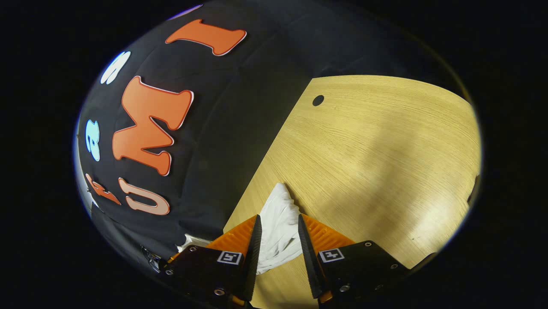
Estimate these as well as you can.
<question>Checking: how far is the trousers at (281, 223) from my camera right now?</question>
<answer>around 29.9 cm</answer>
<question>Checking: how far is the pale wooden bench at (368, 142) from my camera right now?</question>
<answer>around 24.3 cm</answer>
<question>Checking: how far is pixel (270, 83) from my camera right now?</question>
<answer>around 43.5 cm</answer>
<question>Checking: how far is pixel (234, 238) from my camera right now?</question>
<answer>around 9.0 cm</answer>
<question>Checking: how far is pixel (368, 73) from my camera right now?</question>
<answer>around 34.6 cm</answer>
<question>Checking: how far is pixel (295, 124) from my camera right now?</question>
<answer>around 50.3 cm</answer>
